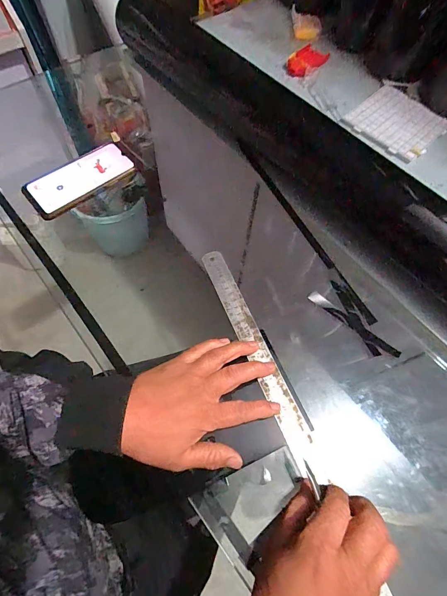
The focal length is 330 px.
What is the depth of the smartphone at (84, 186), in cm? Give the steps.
Opposite edges: (32, 206), (124, 155)
Real span across the line of sight ≈ 16.2 cm
Span in pixels = sqrt((124 - 32)^2 + (206 - 155)^2) = 105 px
Depth = focal length * real span / span in pixels = 330 * 16.2 / 105 = 50.9 cm
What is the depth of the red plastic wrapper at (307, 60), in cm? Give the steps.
Opposite edges: (291, 76), (328, 53)
Real span across the line of sight ≈ 8.7 cm
Span in pixels = sqrt((328 - 291)^2 + (76 - 53)^2) = 44 px
Depth = focal length * real span / span in pixels = 330 * 8.7 / 44 = 65.2 cm
